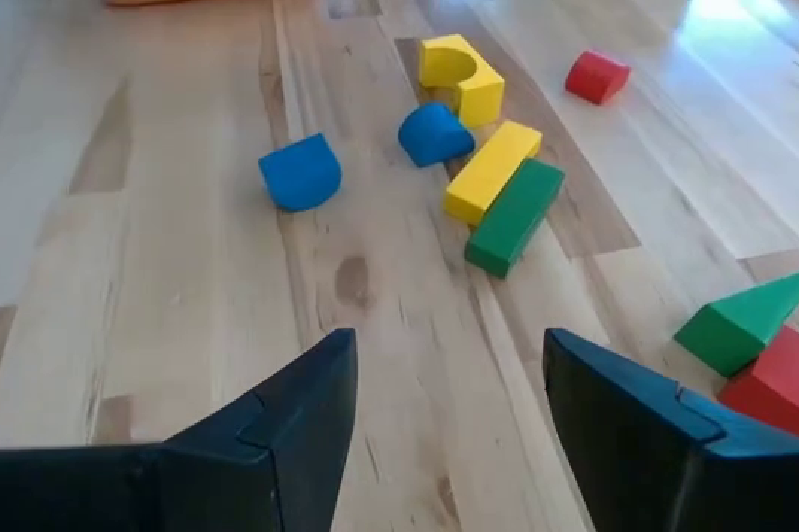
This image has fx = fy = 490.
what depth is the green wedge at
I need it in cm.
The image puts the green wedge at a depth of 19.3 cm.
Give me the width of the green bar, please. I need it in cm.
Edge to edge, the green bar spans 2.5 cm.
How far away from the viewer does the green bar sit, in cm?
The range from the camera to the green bar is 24.8 cm.
